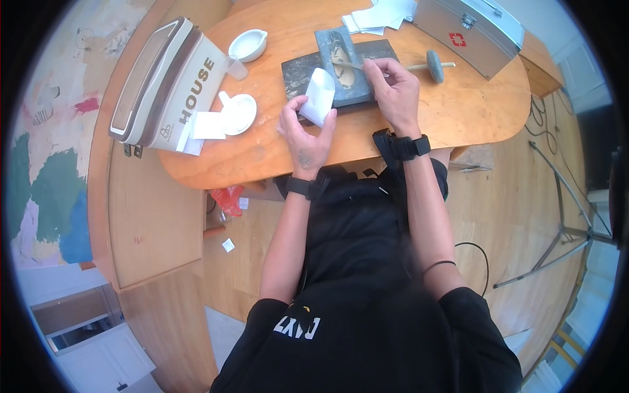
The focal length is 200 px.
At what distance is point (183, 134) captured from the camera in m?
0.36

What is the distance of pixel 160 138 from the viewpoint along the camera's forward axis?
1.002ft

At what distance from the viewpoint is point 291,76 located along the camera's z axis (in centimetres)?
33.8

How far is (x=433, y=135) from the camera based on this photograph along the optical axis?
32.5 cm

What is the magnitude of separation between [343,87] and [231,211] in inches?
31.30

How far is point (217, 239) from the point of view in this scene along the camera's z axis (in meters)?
1.16

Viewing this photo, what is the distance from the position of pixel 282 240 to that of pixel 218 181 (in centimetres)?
21.4

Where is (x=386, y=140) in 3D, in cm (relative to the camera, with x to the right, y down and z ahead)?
(11.1, -9.3, 30.1)

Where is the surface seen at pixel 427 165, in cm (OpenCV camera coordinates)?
(16.2, -4.8, 26.4)

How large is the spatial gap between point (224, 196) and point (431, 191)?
861 millimetres

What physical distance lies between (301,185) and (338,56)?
242mm

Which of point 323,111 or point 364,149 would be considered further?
point 364,149

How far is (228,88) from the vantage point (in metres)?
0.41

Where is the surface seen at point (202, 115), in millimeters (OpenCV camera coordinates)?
(-269, -194, 387)

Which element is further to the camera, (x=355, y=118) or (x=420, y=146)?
(x=355, y=118)

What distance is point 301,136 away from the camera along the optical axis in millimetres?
298

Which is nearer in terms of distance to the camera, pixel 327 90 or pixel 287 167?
pixel 327 90

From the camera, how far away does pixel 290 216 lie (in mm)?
333

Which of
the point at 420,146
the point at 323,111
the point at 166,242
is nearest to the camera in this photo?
the point at 420,146

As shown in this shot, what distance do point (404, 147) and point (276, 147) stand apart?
242mm

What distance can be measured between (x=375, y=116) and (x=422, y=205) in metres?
0.18

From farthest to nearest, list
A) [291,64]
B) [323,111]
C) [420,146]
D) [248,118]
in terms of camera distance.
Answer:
1. [248,118]
2. [291,64]
3. [323,111]
4. [420,146]

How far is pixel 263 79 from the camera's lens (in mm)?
393
